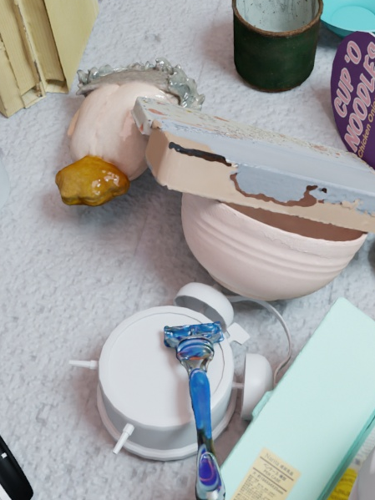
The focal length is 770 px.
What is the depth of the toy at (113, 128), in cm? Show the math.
Edges: (179, 67), (62, 202)
True size ≈ 15.7 cm
Apparent size = √((179 - 62)² + (202 - 67)²) = 179 px
Depth = focal length · true size / apparent size = 770 · 15.7 / 179 = 67.5 cm
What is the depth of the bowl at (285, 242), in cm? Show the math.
Edges: (180, 204), (363, 244)
True size ≈ 14.7 cm
Apparent size = √((363 - 180)² + (244 - 204)²) = 187 px
Depth = focal length · true size / apparent size = 770 · 14.7 / 187 = 60.5 cm
